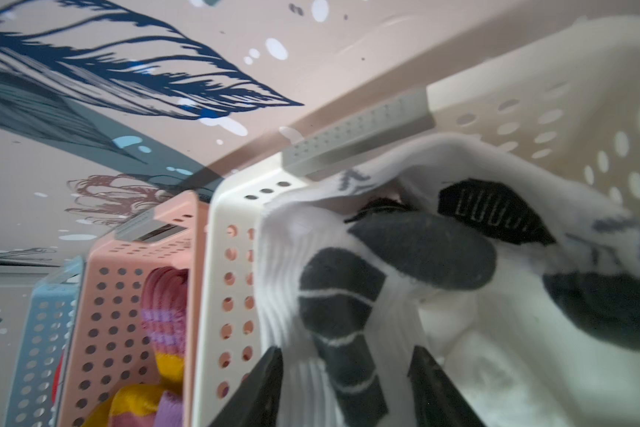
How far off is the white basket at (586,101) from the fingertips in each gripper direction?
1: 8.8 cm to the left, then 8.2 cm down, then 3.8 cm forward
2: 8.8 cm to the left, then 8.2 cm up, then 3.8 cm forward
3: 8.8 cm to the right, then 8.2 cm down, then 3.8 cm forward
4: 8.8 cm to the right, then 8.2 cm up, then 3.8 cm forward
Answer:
4: 8.8 cm to the right, then 8.2 cm up, then 3.8 cm forward
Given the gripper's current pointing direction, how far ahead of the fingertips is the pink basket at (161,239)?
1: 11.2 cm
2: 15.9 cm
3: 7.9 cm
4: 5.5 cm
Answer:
2: 15.9 cm
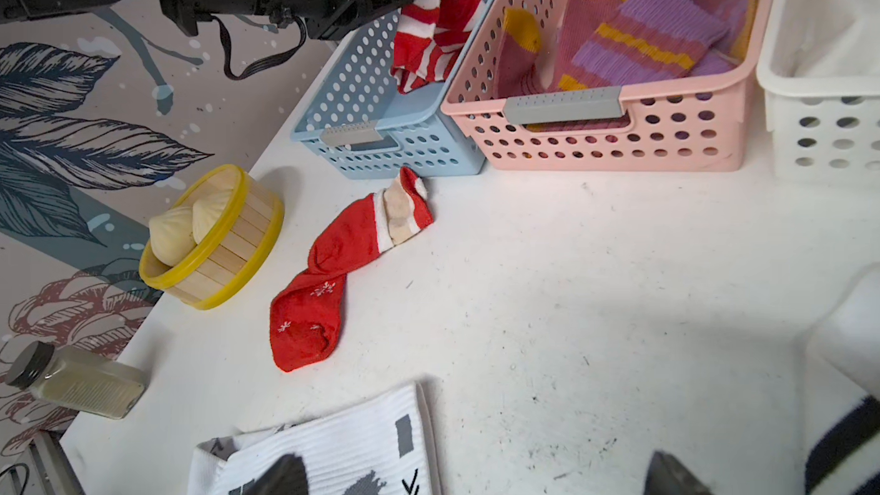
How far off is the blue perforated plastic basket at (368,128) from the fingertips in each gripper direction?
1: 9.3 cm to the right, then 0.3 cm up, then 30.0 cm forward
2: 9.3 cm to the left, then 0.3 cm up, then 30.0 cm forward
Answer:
2: 9.3 cm to the left, then 0.3 cm up, then 30.0 cm forward
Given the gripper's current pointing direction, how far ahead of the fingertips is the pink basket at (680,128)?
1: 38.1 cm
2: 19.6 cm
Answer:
2: 19.6 cm
